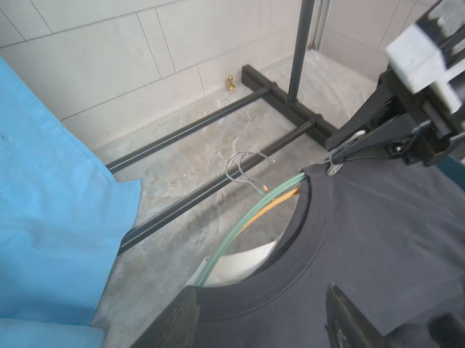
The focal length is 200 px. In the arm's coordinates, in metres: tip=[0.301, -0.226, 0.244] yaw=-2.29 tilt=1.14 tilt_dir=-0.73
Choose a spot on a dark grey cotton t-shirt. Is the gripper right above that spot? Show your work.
Dark grey cotton t-shirt: at (402, 237)
Going straight down, the gripper lands at: (259, 315)
Offset right in the picture: about 0.149 m
Offset up in the picture: about 0.064 m
Picture right, in the arm's axes = (cos(yaw), sin(yaw)) = (cos(-2.29), sin(-2.29)) = (-0.659, -0.752)
Picture up, in the arm's axes = (-sin(yaw), cos(yaw)) = (0.752, -0.659)
Move = offset right * picture right + offset up * picture up = 0.149 * (-0.659, -0.752) + 0.064 * (0.752, -0.659) = (-0.050, -0.154) m
Goal = tip + move = (0.301, -0.226) + (-0.050, -0.154) = (0.251, -0.380) m
Distance to move = sqrt((-0.050)^2 + (-0.154)^2) = 0.162 m
Lined up (within 0.02 m)? 0.162 >= 0.02, so no
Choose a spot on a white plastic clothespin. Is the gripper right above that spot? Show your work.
White plastic clothespin: at (335, 169)
Going straight down, the gripper lands at: (259, 315)
Offset right in the picture: about 0.096 m
Offset up in the picture: about 0.147 m
Picture right, in the arm's axes = (cos(yaw), sin(yaw)) = (cos(-2.29), sin(-2.29)) = (-0.659, -0.752)
Picture up, in the arm's axes = (-sin(yaw), cos(yaw)) = (0.752, -0.659)
Move = offset right * picture right + offset up * picture up = 0.096 * (-0.659, -0.752) + 0.147 * (0.752, -0.659) = (0.047, -0.169) m
Goal = tip + move = (0.301, -0.226) + (0.047, -0.169) = (0.348, -0.395) m
Distance to move = sqrt(0.047^2 + (-0.169)^2) = 0.175 m
Lined up (within 0.02 m)? 0.175 >= 0.02, so no
